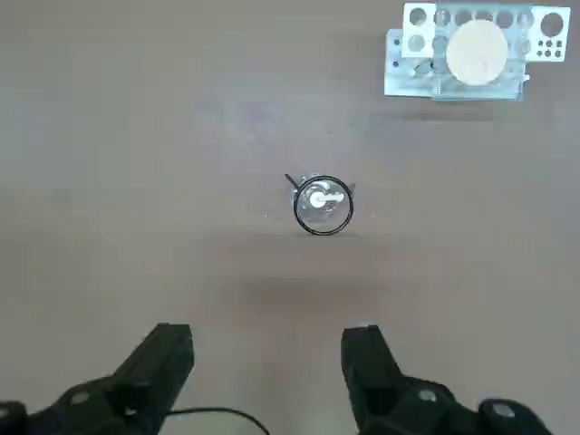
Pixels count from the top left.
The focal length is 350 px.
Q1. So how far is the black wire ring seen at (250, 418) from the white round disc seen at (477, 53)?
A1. Approx. 0.713m

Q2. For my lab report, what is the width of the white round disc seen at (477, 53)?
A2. Approx. 0.082m

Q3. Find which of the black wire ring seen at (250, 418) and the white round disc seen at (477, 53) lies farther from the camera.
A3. The black wire ring

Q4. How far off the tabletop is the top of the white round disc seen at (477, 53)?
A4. Approx. 0.101m

